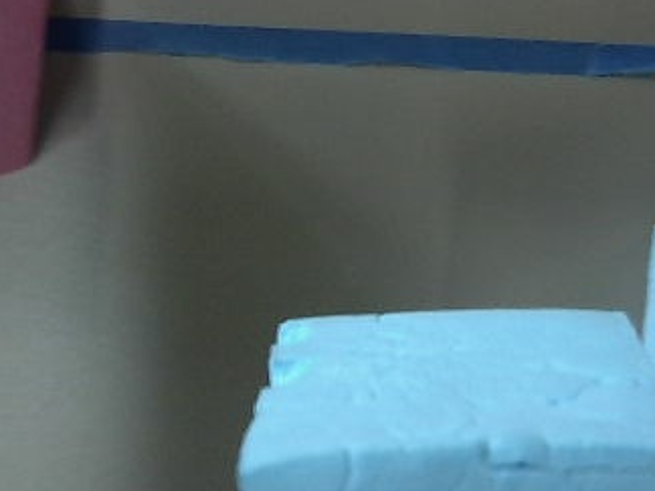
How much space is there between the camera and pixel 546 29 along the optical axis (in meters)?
0.270

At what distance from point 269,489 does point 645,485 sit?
47 mm

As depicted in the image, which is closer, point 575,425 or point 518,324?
point 575,425

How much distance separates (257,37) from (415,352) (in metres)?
0.152

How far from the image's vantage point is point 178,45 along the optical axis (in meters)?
0.271

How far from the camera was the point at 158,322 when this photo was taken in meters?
0.286

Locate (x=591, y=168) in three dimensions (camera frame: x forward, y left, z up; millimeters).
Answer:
(277, -79, 23)

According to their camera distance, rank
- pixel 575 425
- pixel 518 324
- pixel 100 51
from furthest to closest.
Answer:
pixel 100 51, pixel 518 324, pixel 575 425

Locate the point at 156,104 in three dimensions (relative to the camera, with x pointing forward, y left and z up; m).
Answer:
(0.275, 0.050, 0.041)

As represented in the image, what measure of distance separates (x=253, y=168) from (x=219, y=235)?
0.022 m

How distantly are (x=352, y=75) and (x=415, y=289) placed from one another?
0.220 feet

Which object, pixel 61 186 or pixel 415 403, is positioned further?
pixel 61 186

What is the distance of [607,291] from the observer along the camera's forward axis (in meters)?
0.284

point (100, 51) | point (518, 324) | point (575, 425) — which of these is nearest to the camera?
point (575, 425)

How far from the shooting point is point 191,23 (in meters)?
0.271

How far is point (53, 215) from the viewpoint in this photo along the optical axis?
0.281 meters

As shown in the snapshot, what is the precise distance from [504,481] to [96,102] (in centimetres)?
19.4

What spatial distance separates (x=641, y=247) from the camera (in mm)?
281

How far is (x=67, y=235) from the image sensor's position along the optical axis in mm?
282

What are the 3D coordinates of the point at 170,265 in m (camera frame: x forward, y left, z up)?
(0.283, 0.046, -0.006)

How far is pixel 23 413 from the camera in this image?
0.292 metres

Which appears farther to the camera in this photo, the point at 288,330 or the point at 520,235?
the point at 520,235

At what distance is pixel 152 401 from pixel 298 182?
80 mm
